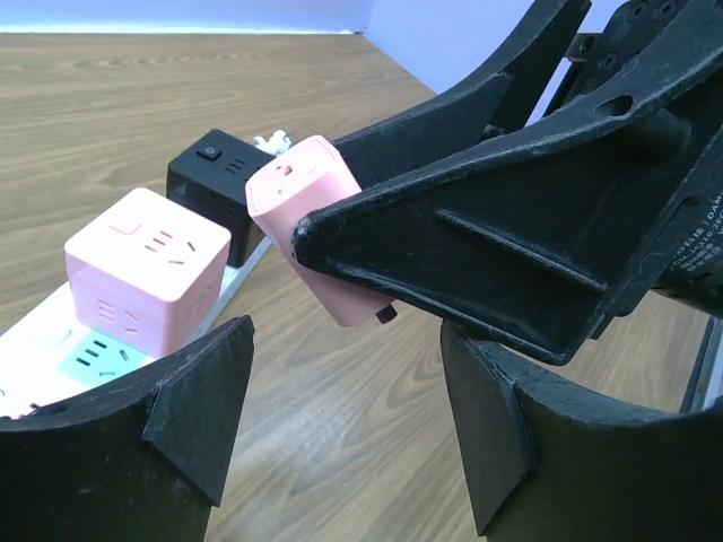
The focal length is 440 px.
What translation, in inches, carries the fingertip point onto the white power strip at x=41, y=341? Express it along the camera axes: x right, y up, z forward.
(-6.4, -0.7, 3.1)
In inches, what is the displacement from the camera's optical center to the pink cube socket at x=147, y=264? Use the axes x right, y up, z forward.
(-4.1, 0.2, 8.4)
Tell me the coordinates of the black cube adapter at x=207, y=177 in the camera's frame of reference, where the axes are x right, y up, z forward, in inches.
(-3.8, 2.4, 10.5)
